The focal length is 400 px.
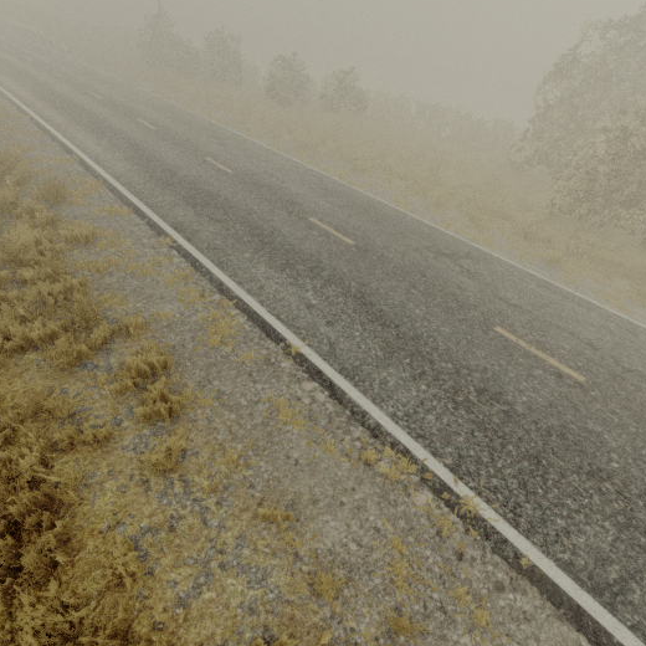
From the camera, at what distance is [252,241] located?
9.72 meters

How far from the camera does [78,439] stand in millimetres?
4898

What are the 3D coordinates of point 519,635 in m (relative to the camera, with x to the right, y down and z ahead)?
(2.00, 3.18, 3.96)

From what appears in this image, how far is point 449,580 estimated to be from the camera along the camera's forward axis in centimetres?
428

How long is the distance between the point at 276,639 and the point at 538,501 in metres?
3.55

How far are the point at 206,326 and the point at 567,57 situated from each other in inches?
768

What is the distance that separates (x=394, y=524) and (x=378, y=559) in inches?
18.9

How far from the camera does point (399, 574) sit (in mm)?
4211

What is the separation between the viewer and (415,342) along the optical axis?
7322 millimetres

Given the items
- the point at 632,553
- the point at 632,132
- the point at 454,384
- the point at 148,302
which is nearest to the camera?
the point at 632,553

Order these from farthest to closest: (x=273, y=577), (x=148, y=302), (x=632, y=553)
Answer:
1. (x=148, y=302)
2. (x=632, y=553)
3. (x=273, y=577)

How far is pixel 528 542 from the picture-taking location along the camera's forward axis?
461 centimetres

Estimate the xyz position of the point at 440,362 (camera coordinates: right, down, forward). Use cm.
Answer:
(204, 70, 696)

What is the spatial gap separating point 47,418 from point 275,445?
312 centimetres

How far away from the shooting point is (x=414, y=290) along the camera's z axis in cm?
882

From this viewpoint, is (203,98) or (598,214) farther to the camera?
(203,98)

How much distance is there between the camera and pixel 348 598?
3.99 m

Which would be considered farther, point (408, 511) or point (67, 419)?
point (67, 419)

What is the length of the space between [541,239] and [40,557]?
47.1 feet

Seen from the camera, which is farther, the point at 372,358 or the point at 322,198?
the point at 322,198

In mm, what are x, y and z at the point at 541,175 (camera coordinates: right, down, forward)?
(10585, -7112, 19945)

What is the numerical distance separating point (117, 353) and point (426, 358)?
17.0ft

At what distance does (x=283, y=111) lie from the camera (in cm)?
2461
